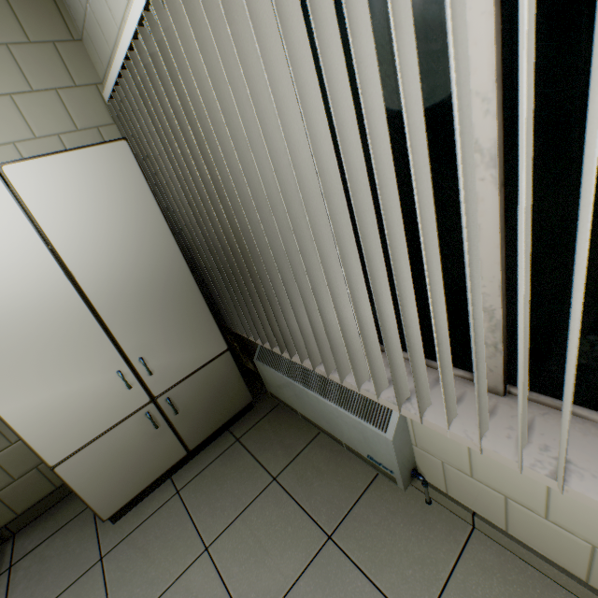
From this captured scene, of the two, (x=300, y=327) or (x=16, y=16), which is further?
(x=16, y=16)

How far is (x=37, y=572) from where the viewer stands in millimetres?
1849

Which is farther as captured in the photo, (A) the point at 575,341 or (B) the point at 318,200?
(B) the point at 318,200

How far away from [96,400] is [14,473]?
108 centimetres

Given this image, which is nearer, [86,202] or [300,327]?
[300,327]

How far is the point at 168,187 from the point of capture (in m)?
1.80

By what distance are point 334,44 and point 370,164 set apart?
1.38ft

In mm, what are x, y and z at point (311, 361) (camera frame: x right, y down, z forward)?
(65, 318, 1531)

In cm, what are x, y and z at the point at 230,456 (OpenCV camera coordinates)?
(-50, 115, 219)

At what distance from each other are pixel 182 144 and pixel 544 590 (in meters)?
2.45

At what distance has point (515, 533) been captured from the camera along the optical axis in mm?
1238

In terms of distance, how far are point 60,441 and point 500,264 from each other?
2.30 meters

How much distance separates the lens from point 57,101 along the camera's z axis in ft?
6.49

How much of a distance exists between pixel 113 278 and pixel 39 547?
191 cm

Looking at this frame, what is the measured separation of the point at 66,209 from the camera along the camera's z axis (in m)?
1.56

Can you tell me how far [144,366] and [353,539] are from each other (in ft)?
5.05

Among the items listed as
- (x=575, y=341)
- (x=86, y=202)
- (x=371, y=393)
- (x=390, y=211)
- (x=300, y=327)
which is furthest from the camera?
(x=86, y=202)

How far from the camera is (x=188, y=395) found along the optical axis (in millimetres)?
2127

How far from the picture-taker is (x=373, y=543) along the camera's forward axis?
1.46 m

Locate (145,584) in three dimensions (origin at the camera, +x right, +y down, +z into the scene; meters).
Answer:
(-0.83, 1.53, 1.61)

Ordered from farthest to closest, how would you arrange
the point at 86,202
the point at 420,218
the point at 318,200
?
the point at 86,202
the point at 318,200
the point at 420,218

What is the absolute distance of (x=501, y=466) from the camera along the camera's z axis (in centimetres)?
111

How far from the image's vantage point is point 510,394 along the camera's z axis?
3.67 ft
